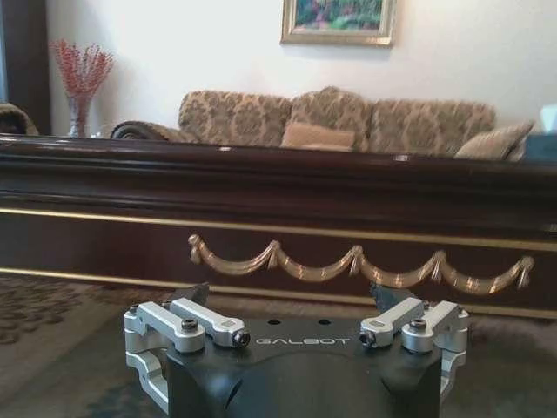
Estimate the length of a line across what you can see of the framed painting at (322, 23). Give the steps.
True size ≈ 78.3 cm
Opposite edges: (283, 23), (394, 23)
Size in pixels = 394 - 283 = 111 px
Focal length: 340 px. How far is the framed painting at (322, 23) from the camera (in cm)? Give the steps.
Distance from the camera = focal length * true size / size in pixels = 340 * 78.3 / 111 = 239.8 cm
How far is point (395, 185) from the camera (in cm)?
42.2
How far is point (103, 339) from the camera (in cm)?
91.6
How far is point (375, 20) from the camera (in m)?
2.378
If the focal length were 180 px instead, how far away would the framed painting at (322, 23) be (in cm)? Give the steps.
Distance from the camera = focal length * true size / size in pixels = 180 * 78.3 / 111 = 127.0 cm
